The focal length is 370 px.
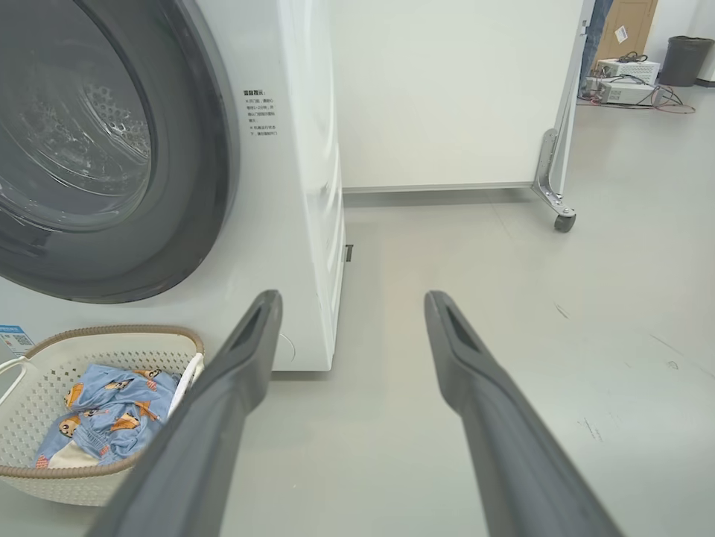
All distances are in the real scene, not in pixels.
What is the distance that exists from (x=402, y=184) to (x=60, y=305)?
891 mm

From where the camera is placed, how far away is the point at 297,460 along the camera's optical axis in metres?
0.514

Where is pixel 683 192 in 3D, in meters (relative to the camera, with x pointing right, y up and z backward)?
(1.034, 0.242, -1.197)

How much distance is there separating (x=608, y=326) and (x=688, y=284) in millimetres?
270

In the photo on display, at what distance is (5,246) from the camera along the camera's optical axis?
446 mm

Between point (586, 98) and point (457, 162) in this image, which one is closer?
point (457, 162)

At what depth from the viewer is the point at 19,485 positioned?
0.407 meters

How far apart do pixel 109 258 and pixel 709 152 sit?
79.82 inches

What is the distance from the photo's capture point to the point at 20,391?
1.604ft

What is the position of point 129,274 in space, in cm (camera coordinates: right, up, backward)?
(-29.4, -0.6, -45.4)

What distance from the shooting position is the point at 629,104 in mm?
2120

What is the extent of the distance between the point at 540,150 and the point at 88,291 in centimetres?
111.4

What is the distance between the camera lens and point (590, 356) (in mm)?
662

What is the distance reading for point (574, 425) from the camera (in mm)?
549

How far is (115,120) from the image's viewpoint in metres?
0.426

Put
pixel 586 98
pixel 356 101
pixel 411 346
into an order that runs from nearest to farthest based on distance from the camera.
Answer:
1. pixel 411 346
2. pixel 356 101
3. pixel 586 98

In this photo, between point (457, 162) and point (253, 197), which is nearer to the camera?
point (253, 197)

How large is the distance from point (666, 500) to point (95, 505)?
2.476ft

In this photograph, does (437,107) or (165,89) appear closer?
(165,89)

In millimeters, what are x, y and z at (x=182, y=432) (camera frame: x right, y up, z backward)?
(-30, -28, -59)

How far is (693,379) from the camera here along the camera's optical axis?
0.610 m

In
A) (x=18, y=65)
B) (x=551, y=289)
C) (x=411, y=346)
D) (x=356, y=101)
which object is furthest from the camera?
(x=356, y=101)

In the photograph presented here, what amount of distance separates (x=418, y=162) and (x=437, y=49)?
0.277 meters
